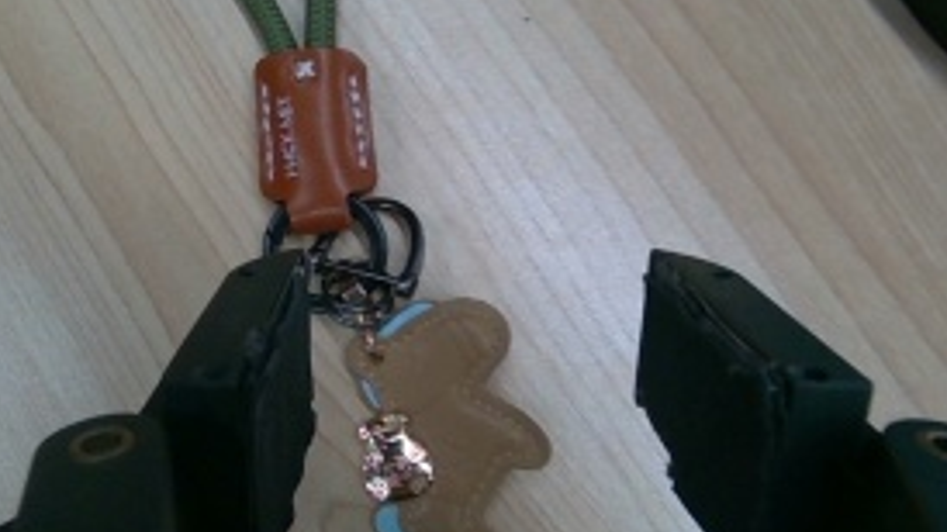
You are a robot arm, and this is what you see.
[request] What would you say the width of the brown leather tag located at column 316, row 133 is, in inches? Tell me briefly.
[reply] Around 1.0 inches, I'd say.
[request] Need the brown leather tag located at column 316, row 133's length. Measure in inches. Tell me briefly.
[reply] Somewhere around 1.6 inches.
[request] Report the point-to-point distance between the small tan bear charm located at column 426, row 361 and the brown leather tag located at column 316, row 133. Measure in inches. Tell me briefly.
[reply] They're about 2.2 inches apart.
